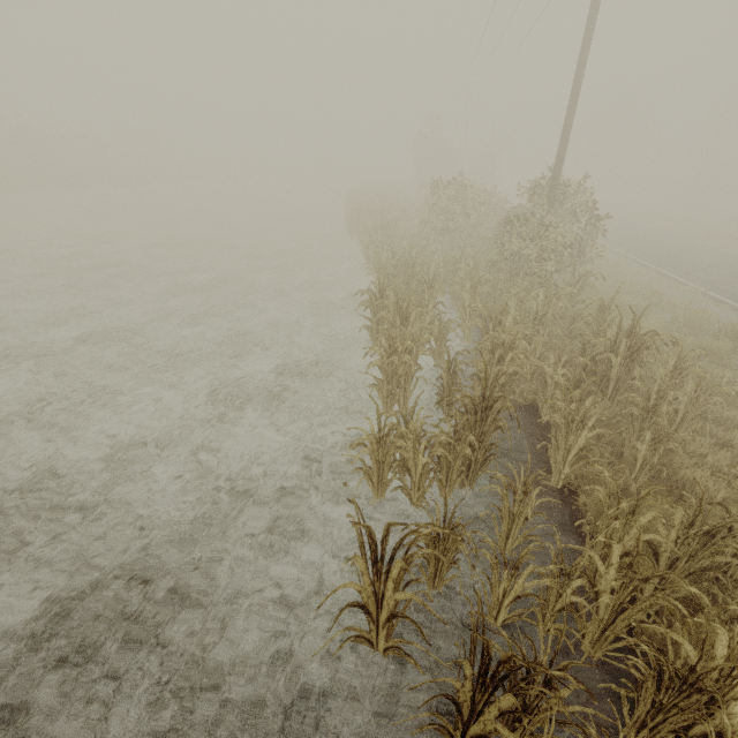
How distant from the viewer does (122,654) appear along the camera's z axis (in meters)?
3.39

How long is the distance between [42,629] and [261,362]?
5.44 metres

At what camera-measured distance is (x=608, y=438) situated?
568 centimetres

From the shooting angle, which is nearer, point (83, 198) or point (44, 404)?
point (44, 404)

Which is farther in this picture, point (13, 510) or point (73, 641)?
point (13, 510)

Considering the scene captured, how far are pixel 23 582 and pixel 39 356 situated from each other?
5.89m

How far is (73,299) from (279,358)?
24.2 ft

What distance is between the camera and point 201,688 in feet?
10.5

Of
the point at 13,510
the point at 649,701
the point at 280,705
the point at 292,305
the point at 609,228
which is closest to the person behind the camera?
the point at 649,701

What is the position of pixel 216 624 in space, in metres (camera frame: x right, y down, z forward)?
(-1.51, 2.52, 3.64)

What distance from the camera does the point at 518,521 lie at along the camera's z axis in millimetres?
4012

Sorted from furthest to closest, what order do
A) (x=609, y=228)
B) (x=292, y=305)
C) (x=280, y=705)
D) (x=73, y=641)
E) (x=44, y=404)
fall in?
(x=609, y=228)
(x=292, y=305)
(x=44, y=404)
(x=73, y=641)
(x=280, y=705)

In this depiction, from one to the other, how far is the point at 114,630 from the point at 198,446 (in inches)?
103

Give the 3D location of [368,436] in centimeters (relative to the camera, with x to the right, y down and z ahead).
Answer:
(-1, 78, 427)

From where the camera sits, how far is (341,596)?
3.93m

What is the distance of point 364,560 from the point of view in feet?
9.73

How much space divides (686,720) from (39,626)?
5.37 m

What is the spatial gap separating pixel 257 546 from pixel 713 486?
606cm

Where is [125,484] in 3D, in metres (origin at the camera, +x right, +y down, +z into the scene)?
(-3.35, 1.59, 5.07)

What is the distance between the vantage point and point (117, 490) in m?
4.98

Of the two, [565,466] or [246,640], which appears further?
[565,466]

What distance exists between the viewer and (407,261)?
9.92 metres
